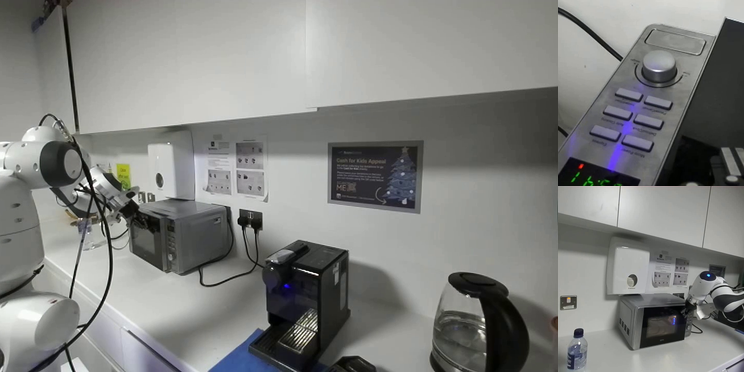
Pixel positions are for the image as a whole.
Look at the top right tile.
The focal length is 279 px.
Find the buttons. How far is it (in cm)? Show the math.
Position in the image: (618, 112)
Endpoints: (605, 109), (630, 116)
Size in the image = sqrt((630 - 605)^2 + (116 - 109)^2) = 26 px
Physical size ≈ 2.2 cm
Distance = focal length * physical size / size in the image = 279 * 2.2 / 26 = 23.6 cm
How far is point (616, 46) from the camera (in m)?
0.37
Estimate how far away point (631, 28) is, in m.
0.34
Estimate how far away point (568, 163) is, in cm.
20.0
